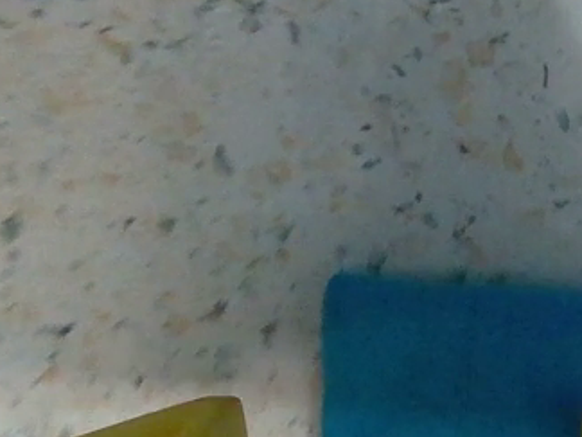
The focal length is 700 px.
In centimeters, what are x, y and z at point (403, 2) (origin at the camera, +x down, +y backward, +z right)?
(-2.9, -9.1, 1.5)

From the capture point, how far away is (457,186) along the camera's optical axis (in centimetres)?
9.4

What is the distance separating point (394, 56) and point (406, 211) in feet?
0.07

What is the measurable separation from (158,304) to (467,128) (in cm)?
5.2

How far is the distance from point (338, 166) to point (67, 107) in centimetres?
4.0

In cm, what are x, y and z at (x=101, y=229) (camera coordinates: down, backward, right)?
(0.1, -10.7, -2.7)

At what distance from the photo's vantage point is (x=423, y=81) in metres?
0.09

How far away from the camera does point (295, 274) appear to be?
102 millimetres

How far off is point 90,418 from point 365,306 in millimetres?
46

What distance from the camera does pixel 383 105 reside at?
0.10 metres

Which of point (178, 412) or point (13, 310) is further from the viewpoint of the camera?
point (13, 310)

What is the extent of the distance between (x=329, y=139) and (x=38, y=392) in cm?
5.9

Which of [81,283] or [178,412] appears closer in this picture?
[178,412]

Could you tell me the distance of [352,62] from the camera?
0.309ft

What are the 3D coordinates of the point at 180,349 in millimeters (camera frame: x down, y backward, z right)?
(19, -108, -16)

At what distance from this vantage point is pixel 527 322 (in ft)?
0.31

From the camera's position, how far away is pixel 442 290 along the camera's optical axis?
3.80 inches

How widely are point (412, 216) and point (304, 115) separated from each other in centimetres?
2.0

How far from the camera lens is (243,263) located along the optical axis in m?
0.10

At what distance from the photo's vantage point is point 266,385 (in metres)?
0.11
